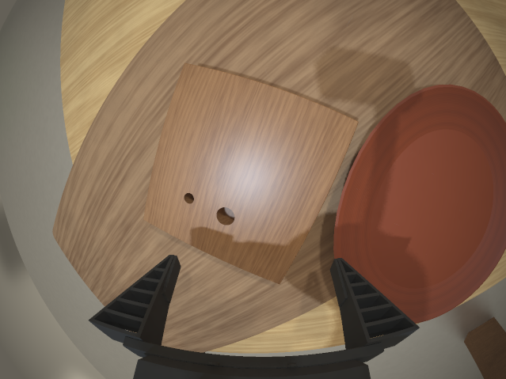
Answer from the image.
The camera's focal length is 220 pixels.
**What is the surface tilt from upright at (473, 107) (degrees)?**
59

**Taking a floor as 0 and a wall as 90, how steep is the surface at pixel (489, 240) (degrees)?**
27

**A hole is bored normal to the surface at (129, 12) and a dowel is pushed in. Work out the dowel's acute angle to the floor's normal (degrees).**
0

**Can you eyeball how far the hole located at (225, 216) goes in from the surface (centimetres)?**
1.3

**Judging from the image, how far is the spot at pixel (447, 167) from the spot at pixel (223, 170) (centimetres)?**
18.5

